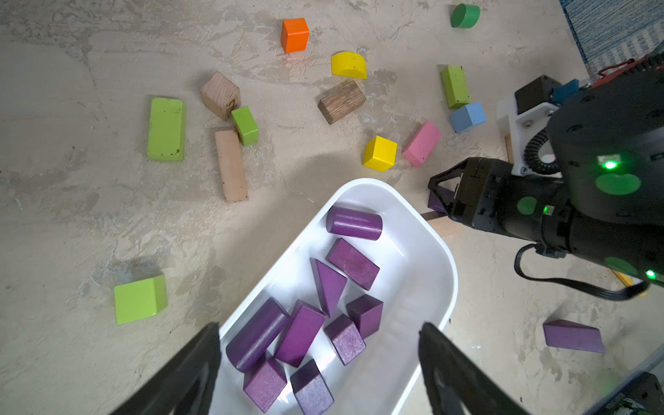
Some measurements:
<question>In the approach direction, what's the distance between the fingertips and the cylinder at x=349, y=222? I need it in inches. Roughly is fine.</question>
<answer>6 inches</answer>
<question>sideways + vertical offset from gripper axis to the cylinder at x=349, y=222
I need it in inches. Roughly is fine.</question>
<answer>1 inch right, 2 inches down</answer>
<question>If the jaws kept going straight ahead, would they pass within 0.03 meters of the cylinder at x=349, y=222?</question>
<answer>no</answer>
